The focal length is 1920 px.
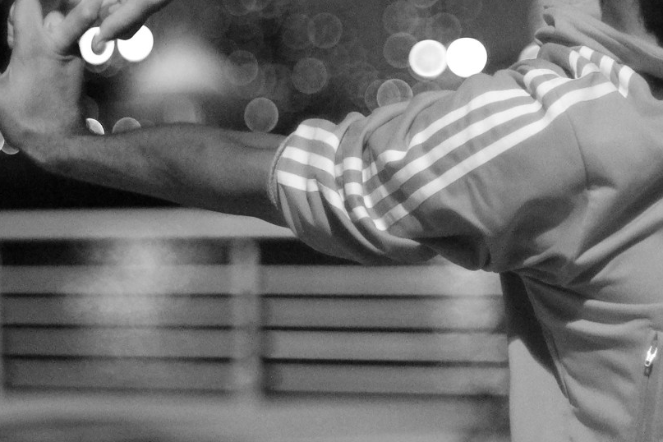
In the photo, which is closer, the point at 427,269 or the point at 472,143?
the point at 472,143

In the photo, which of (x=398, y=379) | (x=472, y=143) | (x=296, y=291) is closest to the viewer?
(x=472, y=143)

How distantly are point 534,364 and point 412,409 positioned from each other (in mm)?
9152

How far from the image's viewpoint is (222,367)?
30549 mm

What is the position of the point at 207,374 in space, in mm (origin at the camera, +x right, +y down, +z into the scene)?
(-1975, 2449, 31158)

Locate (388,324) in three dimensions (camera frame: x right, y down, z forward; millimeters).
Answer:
(358, 648, 12125)

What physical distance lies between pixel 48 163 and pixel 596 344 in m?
0.63

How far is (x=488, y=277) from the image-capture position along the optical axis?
1112 centimetres

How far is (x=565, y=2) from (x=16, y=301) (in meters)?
36.3

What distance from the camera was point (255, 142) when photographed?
1985mm

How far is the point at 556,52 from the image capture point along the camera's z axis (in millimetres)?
1957

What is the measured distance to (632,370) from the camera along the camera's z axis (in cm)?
181

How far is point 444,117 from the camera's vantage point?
5.97 ft

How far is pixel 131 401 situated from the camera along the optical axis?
1167 centimetres

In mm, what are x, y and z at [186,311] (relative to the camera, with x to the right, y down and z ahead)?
(-3219, 2022, 43477)

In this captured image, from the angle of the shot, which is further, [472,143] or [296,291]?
[296,291]

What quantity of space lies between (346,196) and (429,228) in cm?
9

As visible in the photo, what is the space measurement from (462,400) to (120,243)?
4891 cm

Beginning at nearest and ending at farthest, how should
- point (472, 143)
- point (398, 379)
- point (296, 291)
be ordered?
point (472, 143) < point (296, 291) < point (398, 379)

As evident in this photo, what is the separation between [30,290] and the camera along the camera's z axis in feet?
43.2

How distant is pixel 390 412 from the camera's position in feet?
35.8

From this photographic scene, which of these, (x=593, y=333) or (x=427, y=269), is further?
(x=427, y=269)

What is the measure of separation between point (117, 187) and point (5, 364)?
18945 mm
